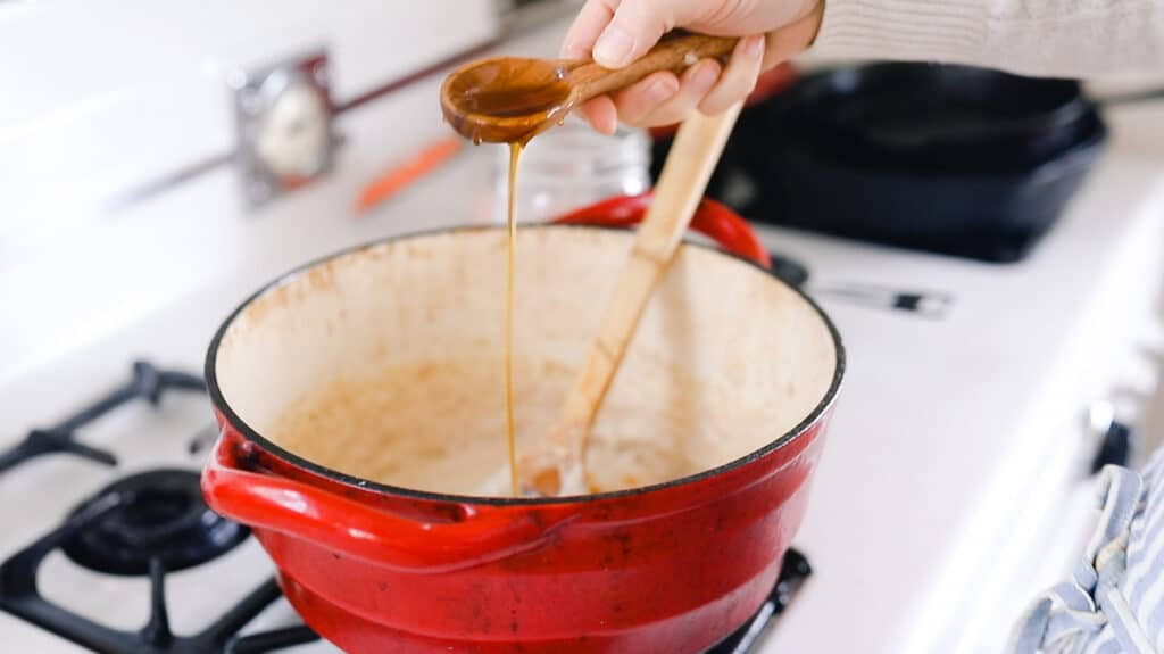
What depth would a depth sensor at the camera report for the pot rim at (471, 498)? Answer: 54.7 cm.
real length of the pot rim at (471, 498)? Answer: 22.1 cm.
